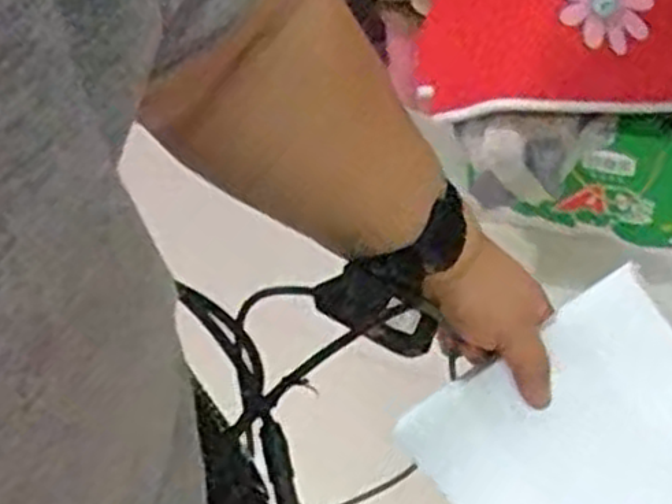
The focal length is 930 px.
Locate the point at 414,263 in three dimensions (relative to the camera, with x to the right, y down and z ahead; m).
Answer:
(0.048, 0.007, 0.538)

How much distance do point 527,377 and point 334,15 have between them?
10.37 inches

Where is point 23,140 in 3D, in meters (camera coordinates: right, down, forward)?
(-0.052, -0.019, 0.174)

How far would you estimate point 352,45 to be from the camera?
44.6cm

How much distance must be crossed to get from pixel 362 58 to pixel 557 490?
1.068ft

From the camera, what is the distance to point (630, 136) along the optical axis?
5.110 ft

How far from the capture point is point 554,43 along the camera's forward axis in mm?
1538

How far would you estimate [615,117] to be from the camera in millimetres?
1517

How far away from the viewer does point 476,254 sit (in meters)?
0.582

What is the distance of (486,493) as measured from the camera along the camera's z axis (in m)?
0.618

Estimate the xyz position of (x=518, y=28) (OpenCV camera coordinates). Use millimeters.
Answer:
(321, -389, 1588)

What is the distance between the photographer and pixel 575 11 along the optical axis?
147.5 centimetres

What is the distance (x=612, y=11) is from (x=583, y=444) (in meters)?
1.009

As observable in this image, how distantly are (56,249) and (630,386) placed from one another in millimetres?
462

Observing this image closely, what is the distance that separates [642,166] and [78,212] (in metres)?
1.525

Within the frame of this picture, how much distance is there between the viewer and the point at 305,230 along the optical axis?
0.525 metres

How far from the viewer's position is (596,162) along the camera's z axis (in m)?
1.617
